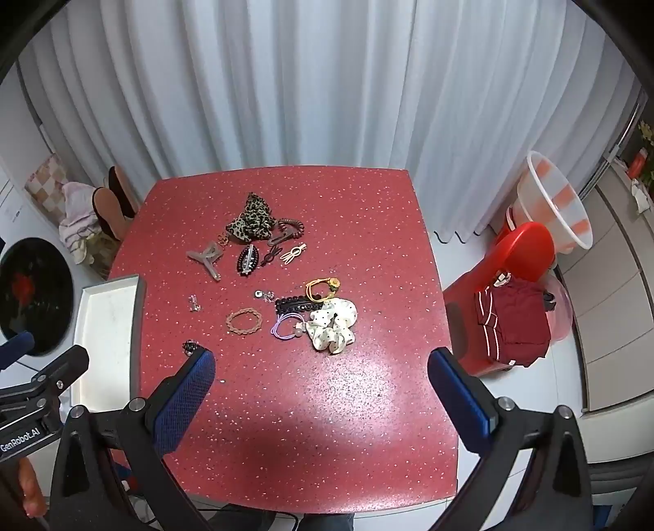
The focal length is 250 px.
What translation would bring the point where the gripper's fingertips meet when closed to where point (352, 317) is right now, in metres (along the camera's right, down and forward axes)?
(0.051, 0.024, 0.261)

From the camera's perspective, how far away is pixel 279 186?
1.899ft

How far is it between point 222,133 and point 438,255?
1.117 meters

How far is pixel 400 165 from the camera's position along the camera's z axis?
2.544 ft

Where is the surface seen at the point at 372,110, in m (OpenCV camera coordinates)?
(0.153, -0.497, 0.608)

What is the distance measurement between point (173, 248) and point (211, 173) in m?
0.263

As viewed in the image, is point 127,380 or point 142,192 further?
point 142,192

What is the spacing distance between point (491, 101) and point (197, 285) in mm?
967

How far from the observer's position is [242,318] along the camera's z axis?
1.359 ft

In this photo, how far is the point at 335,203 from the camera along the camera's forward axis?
54.4 cm

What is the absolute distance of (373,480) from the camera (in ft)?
0.935

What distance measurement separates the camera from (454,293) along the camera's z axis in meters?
0.847

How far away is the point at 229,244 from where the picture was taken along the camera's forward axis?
1.618 feet

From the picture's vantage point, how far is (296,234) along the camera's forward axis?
48.8 centimetres

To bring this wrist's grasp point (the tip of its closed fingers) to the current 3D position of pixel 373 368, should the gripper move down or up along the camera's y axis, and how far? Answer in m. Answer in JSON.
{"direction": "down", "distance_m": 0.104}

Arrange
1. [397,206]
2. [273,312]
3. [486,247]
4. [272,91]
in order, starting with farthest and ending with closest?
1. [486,247]
2. [272,91]
3. [397,206]
4. [273,312]

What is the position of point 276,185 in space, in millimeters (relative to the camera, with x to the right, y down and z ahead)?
(-105, -230, 581)

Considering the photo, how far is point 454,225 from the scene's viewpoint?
1.072m

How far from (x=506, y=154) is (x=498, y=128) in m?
0.130

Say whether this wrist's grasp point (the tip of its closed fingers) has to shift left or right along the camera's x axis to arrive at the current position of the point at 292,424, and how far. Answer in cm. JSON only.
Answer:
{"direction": "left", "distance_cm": 4.2}

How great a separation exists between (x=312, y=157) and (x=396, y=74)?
15.61 inches

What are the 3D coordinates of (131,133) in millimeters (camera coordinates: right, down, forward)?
(-710, -552, 630)

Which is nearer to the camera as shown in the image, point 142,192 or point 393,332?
point 393,332

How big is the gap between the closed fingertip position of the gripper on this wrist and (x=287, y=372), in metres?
0.270

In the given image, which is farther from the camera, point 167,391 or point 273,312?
point 273,312

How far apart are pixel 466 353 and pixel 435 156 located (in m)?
0.690

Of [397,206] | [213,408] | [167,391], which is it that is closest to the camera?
[167,391]
